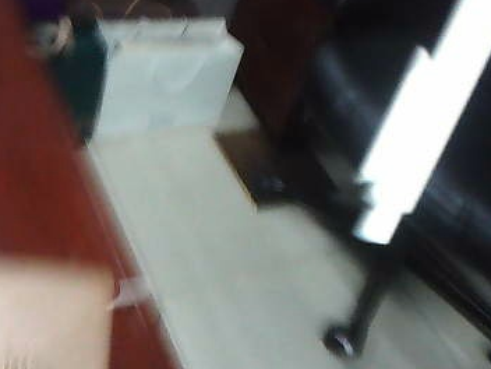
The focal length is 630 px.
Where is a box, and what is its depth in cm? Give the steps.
Location: (170, 67)
Endpoints: (167, 20), (169, 127)
Apparent size = sqrt((169 - 167)**2 + (127 - 20)**2) = 107 px
Real size ~ 27.1 cm
Distance from the camera = focal length * real size / apparent size = 630 * 27.1 / 107 = 159.6 cm
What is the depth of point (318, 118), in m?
1.177
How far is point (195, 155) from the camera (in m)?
1.615
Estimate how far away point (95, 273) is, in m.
0.441
